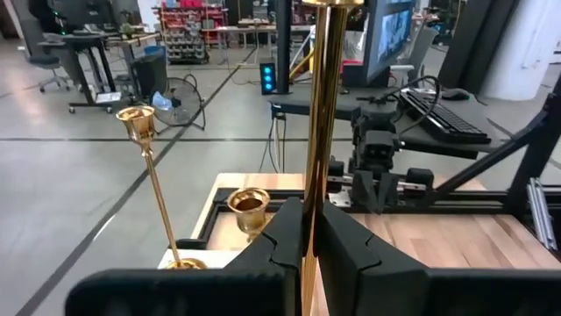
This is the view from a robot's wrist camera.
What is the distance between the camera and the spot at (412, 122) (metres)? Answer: about 1.01 metres
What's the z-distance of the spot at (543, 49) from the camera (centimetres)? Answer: about 338 centimetres
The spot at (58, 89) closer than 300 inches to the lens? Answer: yes
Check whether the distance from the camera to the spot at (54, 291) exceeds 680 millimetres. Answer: yes
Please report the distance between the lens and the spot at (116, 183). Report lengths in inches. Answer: about 93 inches
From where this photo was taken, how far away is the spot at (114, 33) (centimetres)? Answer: about 360 centimetres
